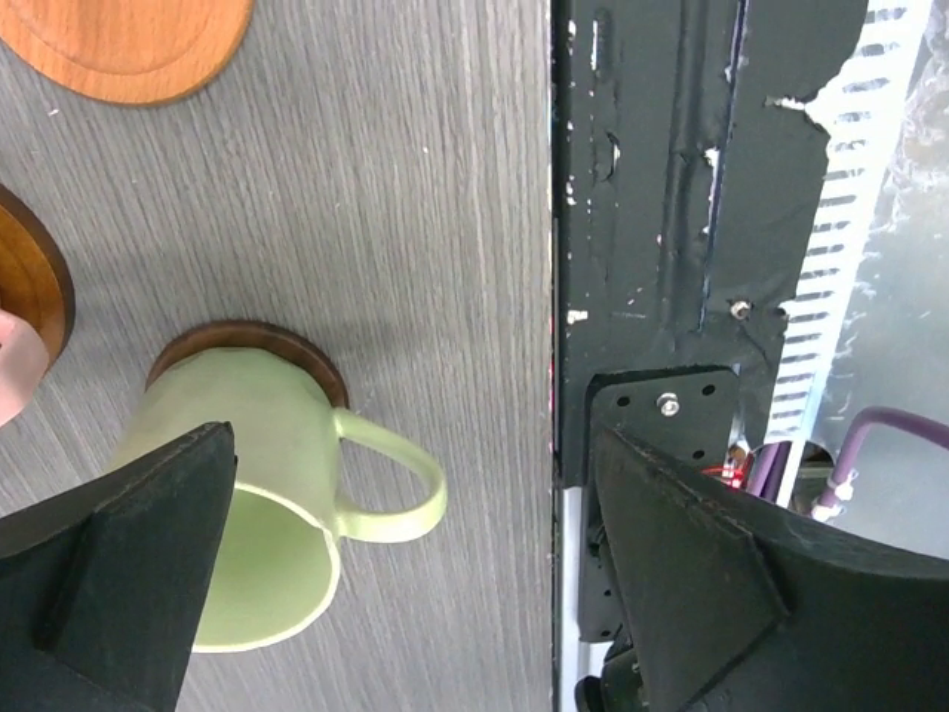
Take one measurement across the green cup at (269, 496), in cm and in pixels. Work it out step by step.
Actual span ~ 10.7 cm
Edge pixels: (169, 368), (337, 583)
Span in pixels = sqrt((337 - 169)**2 + (583 - 368)**2) = 273 px
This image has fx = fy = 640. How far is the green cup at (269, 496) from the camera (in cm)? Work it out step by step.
Distance = focal length * actual span / span in pixels = 640 * 10.7 / 273 = 25.1 cm
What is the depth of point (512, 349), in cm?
29.0
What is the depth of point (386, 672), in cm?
42.0
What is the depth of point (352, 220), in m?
0.25
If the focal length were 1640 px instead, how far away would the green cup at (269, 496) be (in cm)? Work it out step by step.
Distance = focal length * actual span / span in pixels = 1640 * 10.7 / 273 = 64.3 cm
